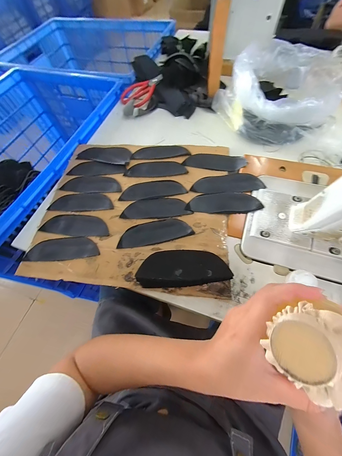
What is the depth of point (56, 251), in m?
0.367
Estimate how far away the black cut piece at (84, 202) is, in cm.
41.6
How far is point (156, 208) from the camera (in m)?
0.394
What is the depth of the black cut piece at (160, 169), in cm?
44.2
